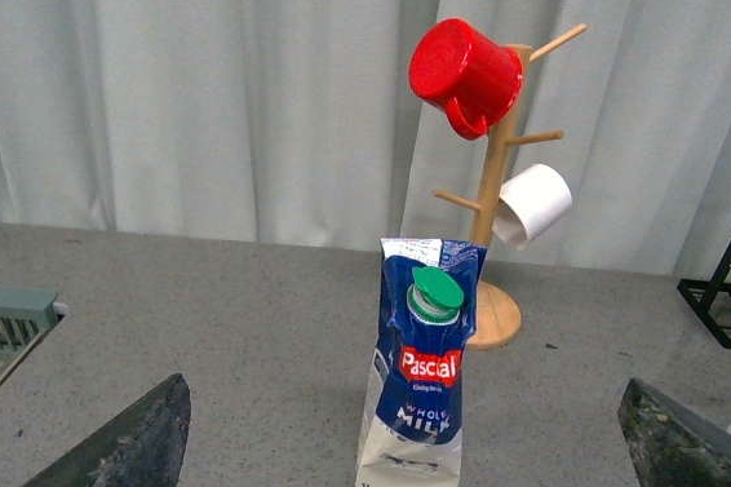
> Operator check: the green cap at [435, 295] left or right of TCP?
right
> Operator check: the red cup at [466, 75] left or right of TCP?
right
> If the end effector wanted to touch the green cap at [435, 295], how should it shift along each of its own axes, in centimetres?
3.7 centimetres to the right, 7.2 centimetres down and 17.4 centimetres forward
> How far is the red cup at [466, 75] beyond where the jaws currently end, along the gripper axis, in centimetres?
about 35.6 centimetres
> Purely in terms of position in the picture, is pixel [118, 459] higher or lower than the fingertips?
lower
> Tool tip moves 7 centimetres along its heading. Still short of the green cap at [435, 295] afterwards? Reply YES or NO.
YES
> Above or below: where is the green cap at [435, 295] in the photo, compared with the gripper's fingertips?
above
